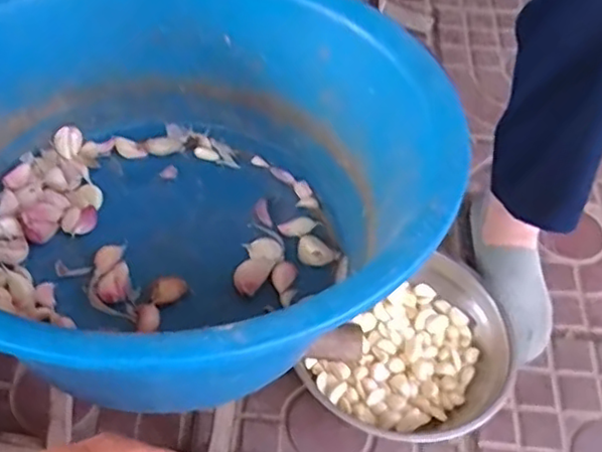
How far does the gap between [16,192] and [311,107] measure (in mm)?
232

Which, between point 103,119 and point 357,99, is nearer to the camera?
point 357,99

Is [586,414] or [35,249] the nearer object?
[35,249]

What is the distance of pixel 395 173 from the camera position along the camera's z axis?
1.411 feet

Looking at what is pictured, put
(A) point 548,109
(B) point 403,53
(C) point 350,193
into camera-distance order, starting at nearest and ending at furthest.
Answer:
(B) point 403,53 → (C) point 350,193 → (A) point 548,109

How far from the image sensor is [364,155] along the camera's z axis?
471 mm

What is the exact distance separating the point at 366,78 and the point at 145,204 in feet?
0.619

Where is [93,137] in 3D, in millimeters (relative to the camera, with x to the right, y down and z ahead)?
(-172, -73, 531)

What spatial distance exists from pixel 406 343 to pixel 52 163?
0.450 meters

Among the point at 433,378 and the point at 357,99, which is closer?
the point at 357,99

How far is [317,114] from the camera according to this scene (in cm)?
51.2

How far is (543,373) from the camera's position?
0.799 metres

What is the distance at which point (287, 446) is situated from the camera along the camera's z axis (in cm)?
68.8

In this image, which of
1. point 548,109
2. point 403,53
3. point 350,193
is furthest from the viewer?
point 548,109

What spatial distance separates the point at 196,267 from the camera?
18.62 inches

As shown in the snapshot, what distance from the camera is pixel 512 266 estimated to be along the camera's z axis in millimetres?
805

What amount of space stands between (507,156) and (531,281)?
0.493 feet

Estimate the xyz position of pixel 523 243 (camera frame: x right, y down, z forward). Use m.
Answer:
(0.255, 0.024, 0.809)

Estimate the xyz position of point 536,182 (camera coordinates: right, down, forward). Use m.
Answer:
(0.237, -0.041, 0.723)

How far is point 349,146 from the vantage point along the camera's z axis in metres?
0.491

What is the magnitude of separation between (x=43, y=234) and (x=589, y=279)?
2.307 ft

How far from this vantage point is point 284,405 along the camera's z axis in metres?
0.724

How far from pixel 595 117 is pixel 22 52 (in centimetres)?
50.1
